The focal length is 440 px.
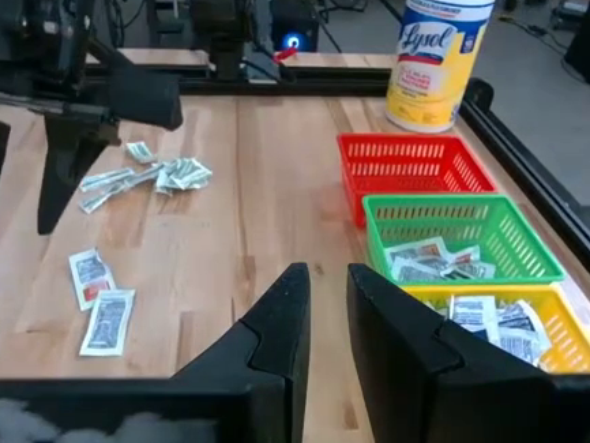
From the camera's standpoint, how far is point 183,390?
0.114 ft

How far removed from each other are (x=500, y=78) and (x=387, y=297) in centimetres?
345.1

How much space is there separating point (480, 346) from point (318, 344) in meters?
0.312

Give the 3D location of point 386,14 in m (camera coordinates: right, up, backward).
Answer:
(0.784, 1.778, -3.759)

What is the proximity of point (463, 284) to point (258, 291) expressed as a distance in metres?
0.176

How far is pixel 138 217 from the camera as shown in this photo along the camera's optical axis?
46.8 cm

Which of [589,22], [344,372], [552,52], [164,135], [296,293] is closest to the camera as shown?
[296,293]

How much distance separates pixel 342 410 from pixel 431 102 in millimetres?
439

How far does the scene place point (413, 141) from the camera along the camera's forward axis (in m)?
0.524

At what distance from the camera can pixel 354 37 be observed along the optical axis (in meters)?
3.270

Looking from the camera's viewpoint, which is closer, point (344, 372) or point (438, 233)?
point (344, 372)

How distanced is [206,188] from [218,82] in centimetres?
24.9

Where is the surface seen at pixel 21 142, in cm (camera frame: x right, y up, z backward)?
(-34.7, 10.0, -55.7)

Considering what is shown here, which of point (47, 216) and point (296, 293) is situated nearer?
point (296, 293)

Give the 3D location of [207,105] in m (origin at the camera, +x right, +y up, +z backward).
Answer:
(-0.131, 0.174, -0.662)

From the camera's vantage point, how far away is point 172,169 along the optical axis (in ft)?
1.722

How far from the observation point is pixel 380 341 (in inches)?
3.13

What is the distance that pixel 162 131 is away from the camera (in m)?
0.600

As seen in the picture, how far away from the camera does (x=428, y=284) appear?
13.74 inches

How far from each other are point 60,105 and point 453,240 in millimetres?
378

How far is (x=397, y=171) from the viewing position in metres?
0.540

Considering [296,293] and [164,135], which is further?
[164,135]

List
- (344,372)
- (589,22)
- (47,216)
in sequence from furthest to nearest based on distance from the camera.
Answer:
(589,22) > (344,372) > (47,216)
